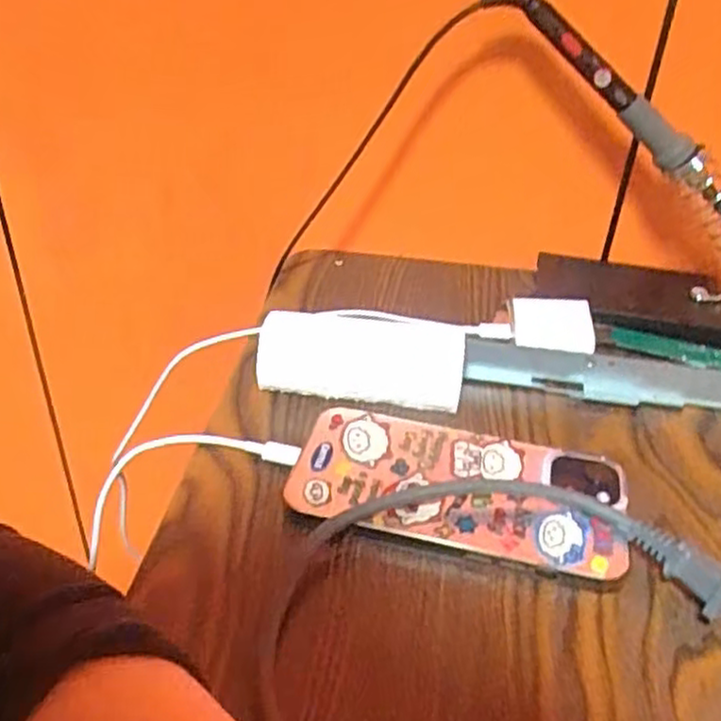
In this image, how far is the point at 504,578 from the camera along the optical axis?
0.297 m

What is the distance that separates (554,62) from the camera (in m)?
0.428

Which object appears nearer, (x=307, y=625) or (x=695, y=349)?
(x=307, y=625)

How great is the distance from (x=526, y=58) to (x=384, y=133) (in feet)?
0.295

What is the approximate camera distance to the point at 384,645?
0.898 ft

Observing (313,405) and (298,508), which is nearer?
(298,508)

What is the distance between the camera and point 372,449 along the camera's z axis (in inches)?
13.42

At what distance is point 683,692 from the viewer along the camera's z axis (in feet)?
0.861

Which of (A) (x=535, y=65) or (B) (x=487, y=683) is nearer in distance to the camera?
(B) (x=487, y=683)

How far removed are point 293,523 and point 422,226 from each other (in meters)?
0.281

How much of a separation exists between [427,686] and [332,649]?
0.036 m

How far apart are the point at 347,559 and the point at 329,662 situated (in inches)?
1.67

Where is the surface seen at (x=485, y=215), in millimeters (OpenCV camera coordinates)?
(91, -105, 535)

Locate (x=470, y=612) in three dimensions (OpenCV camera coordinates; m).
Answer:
(0.043, 0.097, 0.286)

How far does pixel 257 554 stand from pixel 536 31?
0.306 m

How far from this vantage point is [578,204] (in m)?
0.536

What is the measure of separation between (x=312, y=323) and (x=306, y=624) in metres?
0.166

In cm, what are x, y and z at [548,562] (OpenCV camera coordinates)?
(7.5, 8.1, 29.5)

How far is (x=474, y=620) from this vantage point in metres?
0.283

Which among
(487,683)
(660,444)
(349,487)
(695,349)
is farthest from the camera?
(695,349)

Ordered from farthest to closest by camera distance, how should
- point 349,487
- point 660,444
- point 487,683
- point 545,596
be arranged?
point 660,444, point 349,487, point 545,596, point 487,683

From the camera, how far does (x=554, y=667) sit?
26.9 cm

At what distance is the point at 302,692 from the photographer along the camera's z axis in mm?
259
